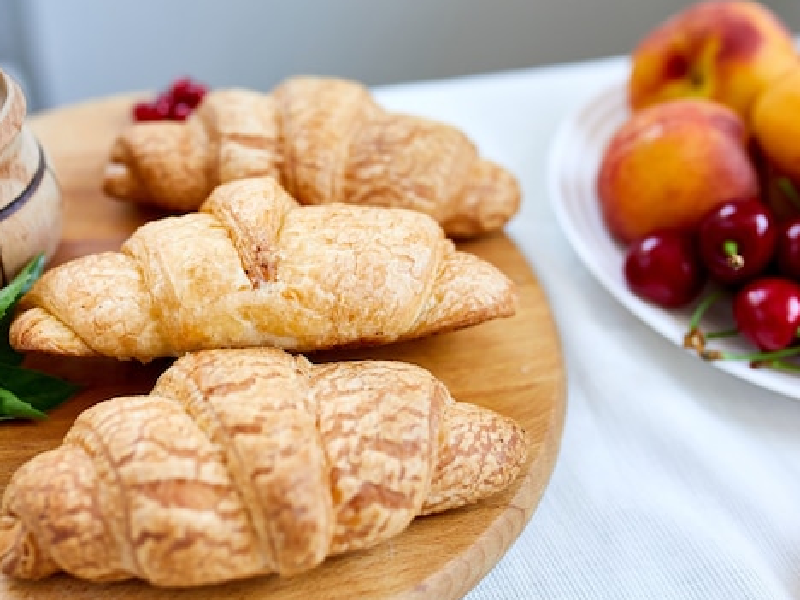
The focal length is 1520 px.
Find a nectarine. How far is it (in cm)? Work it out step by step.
Position in the image: (711, 53)
Edges: (629, 76), (792, 35)
Size in pixels = √((792 - 629)² + (76 - 35)²) = 168 px
Actual size ≈ 6.4 cm
Depth = focal length × actual size / size in pixels = 1520 × 6.4 / 168 = 57.9 cm
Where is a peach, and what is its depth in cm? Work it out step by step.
Position in the image: (674, 168)
Edges: (602, 205), (746, 129)
Size in pixels = √((746 - 602)² + (205 - 129)²) = 163 px
Actual size ≈ 5.8 cm
Depth = focal length × actual size / size in pixels = 1520 × 5.8 / 163 = 54.1 cm
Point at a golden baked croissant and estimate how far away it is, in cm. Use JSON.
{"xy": [250, 472], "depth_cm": 40.1}
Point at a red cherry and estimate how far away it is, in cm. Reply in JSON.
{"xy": [771, 311], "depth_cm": 48.9}
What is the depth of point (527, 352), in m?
0.49
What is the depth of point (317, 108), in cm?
52.0
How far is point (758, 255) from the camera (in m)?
0.50
